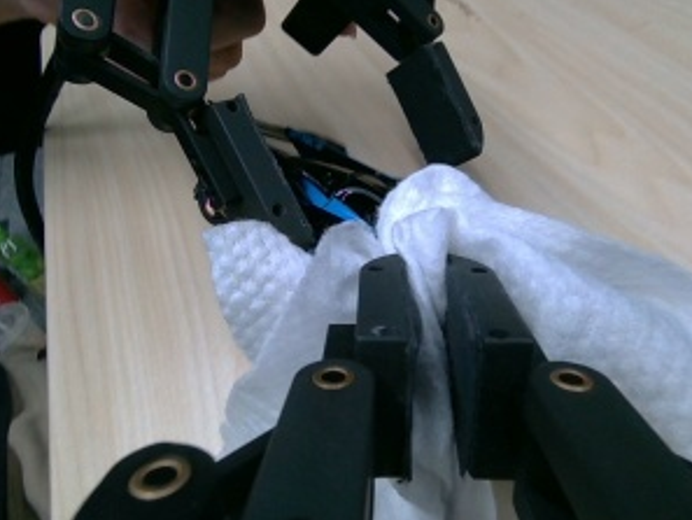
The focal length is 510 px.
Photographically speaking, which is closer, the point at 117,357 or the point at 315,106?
the point at 117,357

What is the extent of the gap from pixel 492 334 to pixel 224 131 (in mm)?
84

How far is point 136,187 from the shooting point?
0.254 m

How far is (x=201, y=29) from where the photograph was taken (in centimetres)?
13.0

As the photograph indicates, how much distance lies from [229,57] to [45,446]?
0.220 metres

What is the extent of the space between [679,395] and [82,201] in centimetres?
25.6

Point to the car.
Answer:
(329, 194)

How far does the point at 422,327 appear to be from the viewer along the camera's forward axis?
9.4 centimetres

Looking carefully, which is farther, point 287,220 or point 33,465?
point 33,465

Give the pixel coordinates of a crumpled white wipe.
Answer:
[604,318]

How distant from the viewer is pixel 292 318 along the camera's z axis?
10.4 centimetres

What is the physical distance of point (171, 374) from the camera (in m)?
0.183

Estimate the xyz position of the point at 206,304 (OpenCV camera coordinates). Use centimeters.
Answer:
(-5.4, 1.7, 20.1)

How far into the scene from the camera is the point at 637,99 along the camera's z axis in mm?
235

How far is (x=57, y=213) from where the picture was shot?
25.0 centimetres

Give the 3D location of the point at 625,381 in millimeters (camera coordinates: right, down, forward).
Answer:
(52, 22, 90)

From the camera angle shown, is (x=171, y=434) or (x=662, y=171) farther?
(x=662, y=171)

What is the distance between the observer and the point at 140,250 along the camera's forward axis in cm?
22.5

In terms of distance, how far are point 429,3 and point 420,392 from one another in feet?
0.461
